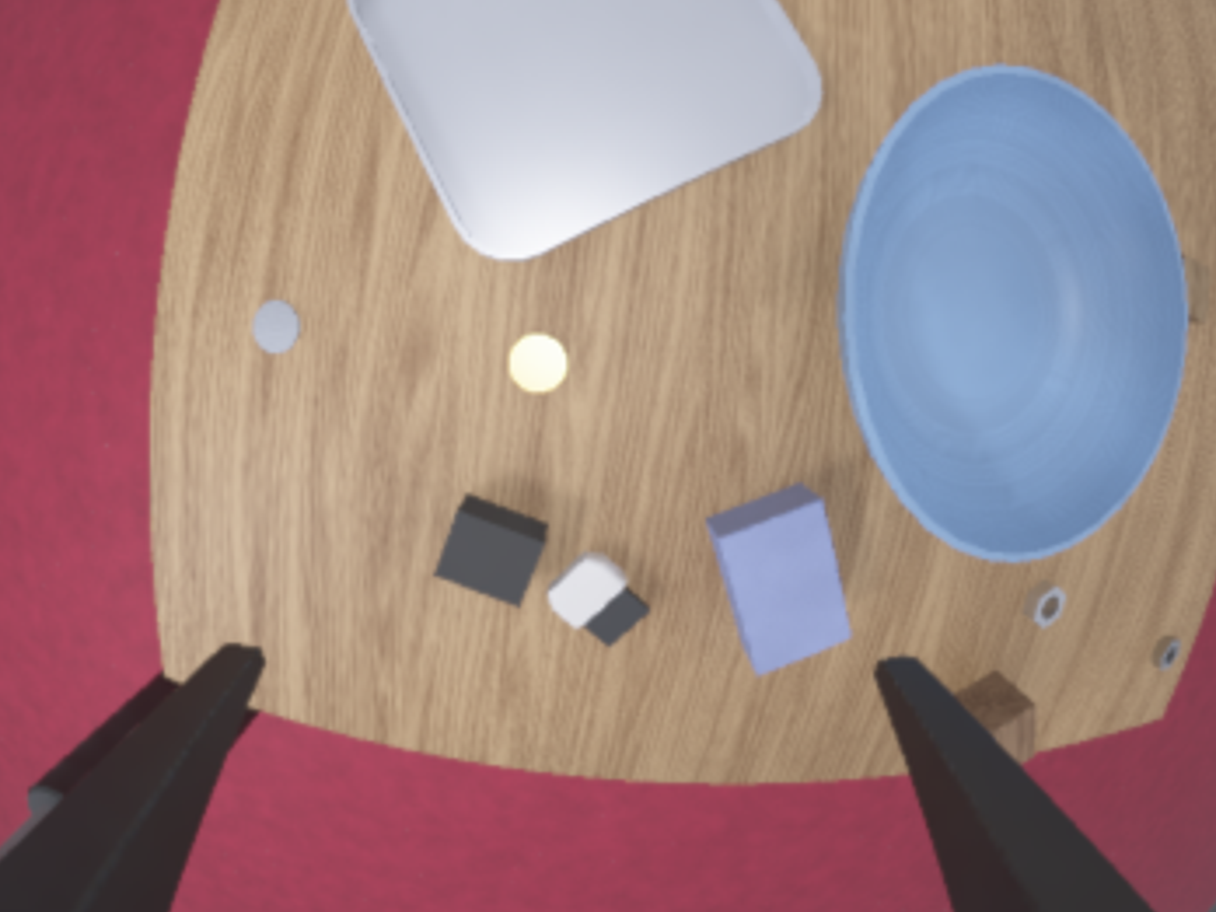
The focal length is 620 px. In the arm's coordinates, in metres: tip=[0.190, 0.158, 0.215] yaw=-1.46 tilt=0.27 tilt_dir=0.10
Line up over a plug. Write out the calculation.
Plug: at (595, 599)
Where the gripper would land: (572, 469)
Offset right in the picture: about 0.009 m
Offset up in the picture: about -0.046 m
Picture right, in the arm's axes = (cos(yaw), sin(yaw)) = (cos(-1.46), sin(-1.46)) = (0.111, -0.994)
Picture up, in the arm's axes = (-sin(yaw), cos(yaw)) = (0.994, 0.111)
Move = offset right * picture right + offset up * picture up = 0.009 * (0.111, -0.994) + (-0.046) * (0.994, 0.111) = (-0.045, -0.014) m
Target = tip + move = (0.190, 0.158) + (-0.045, -0.014) = (0.145, 0.144) m
Length of the move = sqrt((-0.045)^2 + (-0.014)^2) = 0.047 m
Lined up to begin with (within 0.02 m)? 0.047 >= 0.02, so no
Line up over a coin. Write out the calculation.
Coin: at (536, 361)
Where the gripper would land: (572, 469)
Offset right in the picture: about -0.014 m
Offset up in the picture: about 0.040 m
Picture right, in the arm's axes = (cos(yaw), sin(yaw)) = (cos(-1.46), sin(-1.46)) = (0.111, -0.994)
Picture up, in the arm's axes = (-sin(yaw), cos(yaw)) = (0.994, 0.111)
Move = offset right * picture right + offset up * picture up = -0.014 * (0.111, -0.994) + 0.040 * (0.994, 0.111) = (0.038, 0.018) m
Target = tip + move = (0.190, 0.158) + (0.038, 0.018) = (0.228, 0.176) m
Length of the move = sqrt(0.038^2 + 0.018^2) = 0.042 m
Lined up to begin with (within 0.02 m)? 0.042 >= 0.02, so no
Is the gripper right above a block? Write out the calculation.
Block: at (490, 550)
Where the gripper would land: (572, 469)
Offset right in the picture: about -0.027 m
Offset up in the picture: about -0.024 m
Picture right, in the arm's axes = (cos(yaw), sin(yaw)) = (cos(-1.46), sin(-1.46)) = (0.111, -0.994)
Picture up, in the arm's axes = (-sin(yaw), cos(yaw)) = (0.994, 0.111)
Move = offset right * picture right + offset up * picture up = -0.027 * (0.111, -0.994) + (-0.024) * (0.994, 0.111) = (-0.027, 0.024) m
Target = tip + move = (0.190, 0.158) + (-0.027, 0.024) = (0.163, 0.182) m
Length of the move = sqrt((-0.027)^2 + 0.024^2) = 0.036 m
Lined up (within 0.02 m)? 0.036 >= 0.02, so no
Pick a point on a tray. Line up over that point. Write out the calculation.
Tray: at (578, 50)
Where the gripper would land: (572, 469)
Offset right in the picture: about 0.000 m
Offset up in the picture: about 0.155 m
Picture right, in the arm's axes = (cos(yaw), sin(yaw)) = (cos(-1.46), sin(-1.46)) = (0.111, -0.994)
Picture up, in the arm's axes = (-sin(yaw), cos(yaw)) = (0.994, 0.111)
Move = offset right * picture right + offset up * picture up = 0.000 * (0.111, -0.994) + 0.155 * (0.994, 0.111) = (0.154, 0.017) m
Target = tip + move = (0.190, 0.158) + (0.154, 0.017) = (0.344, 0.175) m
Length of the move = sqrt(0.154^2 + 0.017^2) = 0.155 m
Lined up to begin with (within 0.02 m)? 0.155 >= 0.02, so no
